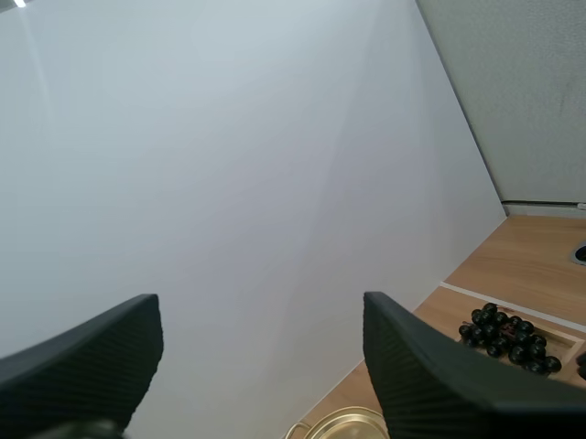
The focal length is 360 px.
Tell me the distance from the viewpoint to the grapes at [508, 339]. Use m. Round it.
That's 0.55 m.
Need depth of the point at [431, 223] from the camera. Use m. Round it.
Its depth is about 0.77 m.
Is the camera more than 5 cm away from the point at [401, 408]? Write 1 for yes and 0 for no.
1
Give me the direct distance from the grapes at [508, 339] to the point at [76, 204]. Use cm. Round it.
They're about 67 cm apart.
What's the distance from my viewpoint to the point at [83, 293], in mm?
Around 504 mm.
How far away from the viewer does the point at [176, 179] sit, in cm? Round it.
The point at [176, 179] sits about 55 cm away.
